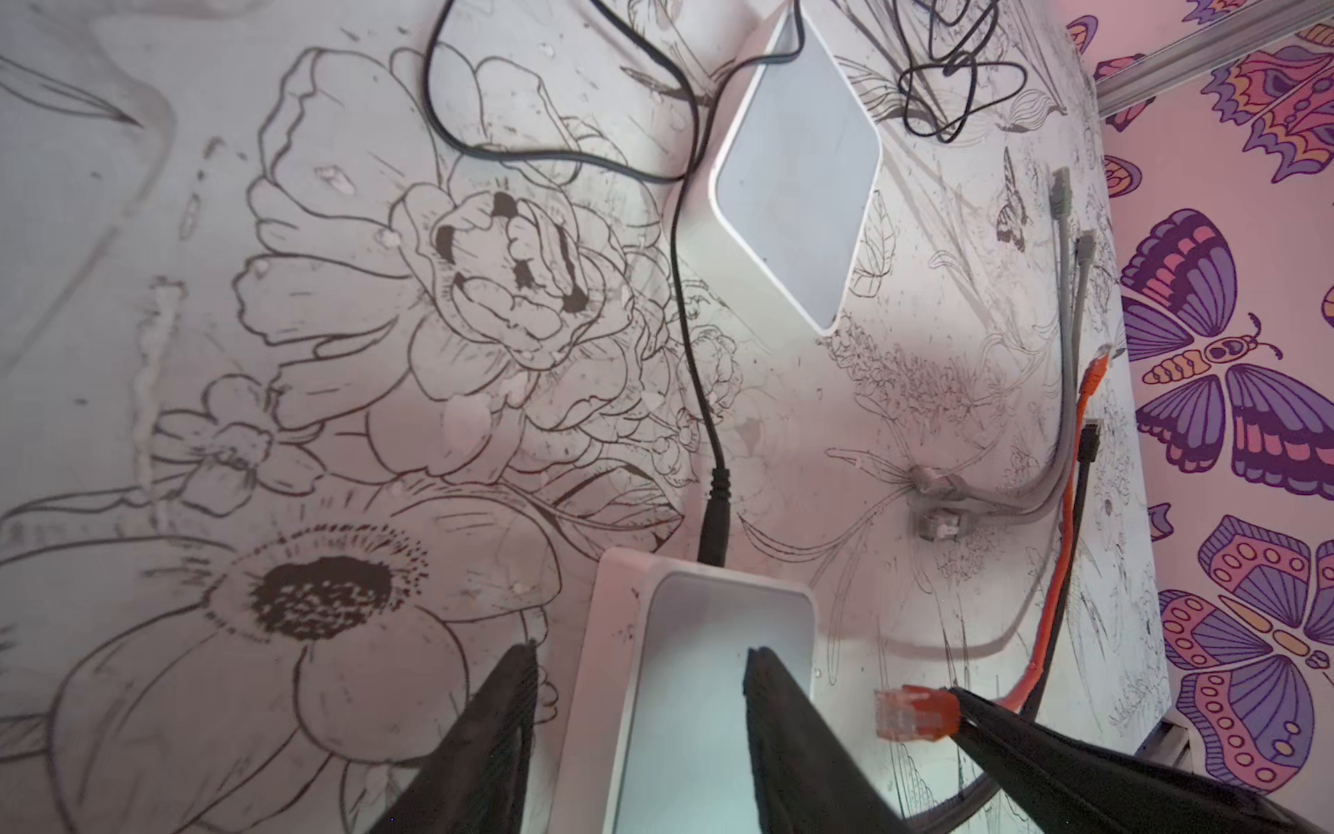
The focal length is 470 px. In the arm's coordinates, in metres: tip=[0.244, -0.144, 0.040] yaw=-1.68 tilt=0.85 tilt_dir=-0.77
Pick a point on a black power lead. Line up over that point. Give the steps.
Black power lead: pixel (715, 528)
Where the gripper would land: (564, 639)
Offset right in the image ≈ 0.046 m
Offset up in the image ≈ 0.024 m
Image right, in the arm's axes = (cos(yaw), sin(yaw)) = (cos(-1.68), sin(-1.68)) = (-0.109, -0.994)
Image up, in the arm's axes = (-sin(yaw), cos(yaw)) = (0.994, -0.109)
Move = offset right × image right + offset up × image up = 0.046 × (-0.109, -0.994) + 0.024 × (0.994, -0.109) = (0.019, -0.048) m
Target = tip + move = (0.244, -0.144) + (0.019, -0.048) = (0.263, -0.192) m
Length of the move = √(0.019² + (-0.048)²) = 0.052 m
Lined up before moving (within 0.02 m)? 0.052 ≥ 0.02, so no
